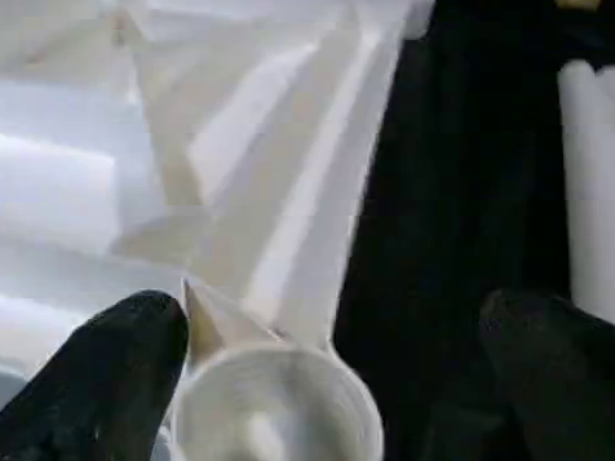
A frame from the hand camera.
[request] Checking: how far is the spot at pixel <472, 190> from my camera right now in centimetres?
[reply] 31.4 cm
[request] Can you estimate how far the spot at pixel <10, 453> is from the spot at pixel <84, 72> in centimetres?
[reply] 37.3 cm
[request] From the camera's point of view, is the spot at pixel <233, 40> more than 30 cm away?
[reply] Yep
